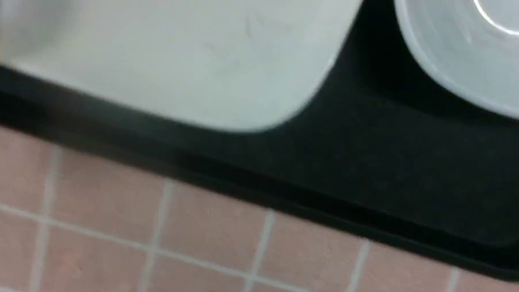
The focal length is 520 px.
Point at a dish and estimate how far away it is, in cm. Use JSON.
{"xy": [211, 63], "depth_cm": 21.1}
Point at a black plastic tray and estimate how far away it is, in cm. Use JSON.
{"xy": [486, 190], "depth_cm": 24.9}
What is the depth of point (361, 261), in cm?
25.7
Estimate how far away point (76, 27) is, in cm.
20.4
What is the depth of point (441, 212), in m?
0.25
